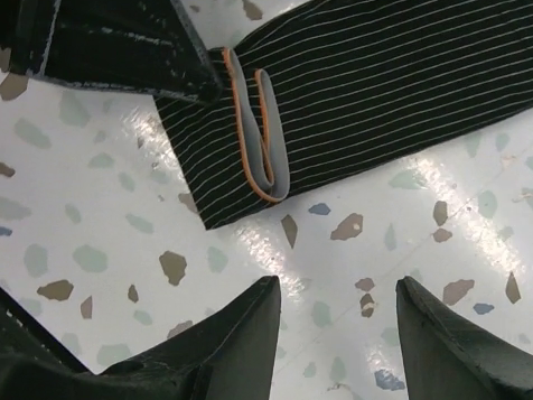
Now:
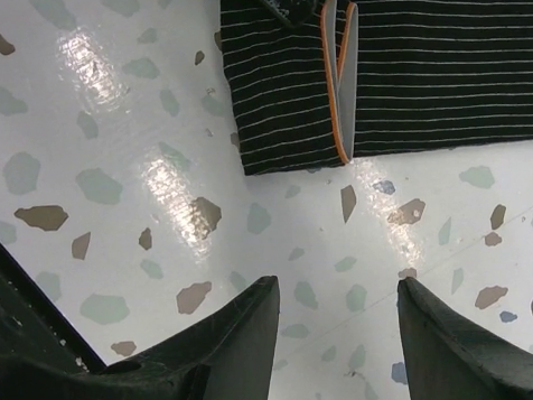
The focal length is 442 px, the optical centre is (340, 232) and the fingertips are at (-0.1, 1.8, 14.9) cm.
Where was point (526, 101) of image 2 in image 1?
[445, 101]
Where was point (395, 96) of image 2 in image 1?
[319, 133]
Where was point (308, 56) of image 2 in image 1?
[225, 124]
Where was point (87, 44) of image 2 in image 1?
[61, 154]
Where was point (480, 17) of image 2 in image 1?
[375, 44]
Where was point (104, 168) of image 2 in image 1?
[91, 243]
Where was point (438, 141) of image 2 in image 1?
[371, 160]
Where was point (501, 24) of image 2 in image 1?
[396, 43]
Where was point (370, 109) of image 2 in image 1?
[300, 149]
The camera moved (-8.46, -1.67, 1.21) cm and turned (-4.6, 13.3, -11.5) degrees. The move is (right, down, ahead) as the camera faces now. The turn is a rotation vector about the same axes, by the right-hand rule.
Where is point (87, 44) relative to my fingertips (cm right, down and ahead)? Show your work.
Match in image 1: (61, 154)
Lens distortion: small
With the camera's turn undone = (61, 154) rotated by (4.6, -13.3, 11.5) degrees = (-88, 18)
Shift in x = -88 - 87 = -175 px
Pixels from centre = -88 - 340 = -428 px
Depth = (focal length × move right - pixels from centre × move ahead) / shift = (442 × (-8.46) - (-428) × 1.21) / (-175) = (-3739.32 - (-517.88)) / (-175) = -3221.44 / (-175) = 18.4 cm
Right of the camera ≈ -10.7 cm
Down from the camera ≈ -7.9 cm
Offset = (right, down, depth) - fingertips = (-10.7, -7.9, 18.4) - (-0.1, 1.8, 14.9) = (-10.6, -9.7, 3.5) cm
Is that point where the fingertips would close? no
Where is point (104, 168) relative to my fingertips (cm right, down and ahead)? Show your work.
Match in image 1: (91, 243)
Lens distortion: small
With the camera's turn undone = (91, 243) rotated by (4.6, -13.3, 11.5) degrees = (-62, 135)
Shift in x = -62 - 104 = -166 px
Pixels from centre = -62 - 340 = -402 px
Depth = (focal length × move right - pixels from centre × move ahead) / shift = (442 × (-8.46) - (-402) × 1.21) / (-166) = (-3739.32 - (-486.42)) / (-166) = -3252.9 / (-166) = 19.6 cm
Right of the camera = (x - centre x) × depth / focal length = (104 - 340) × 19.6 / 442 = -10.5 cm
Down from the camera = (y - centre y) × depth / focal length = (168 - 232) × 19.6 / 442 = -2.8 cm
Offset = (right, down, depth) - fingertips = (-10.5, -2.8, 19.6) - (-0.1, 1.8, 14.9) = (-10.4, -4.6, 4.7) cm
Is that point where the fingertips would close? no
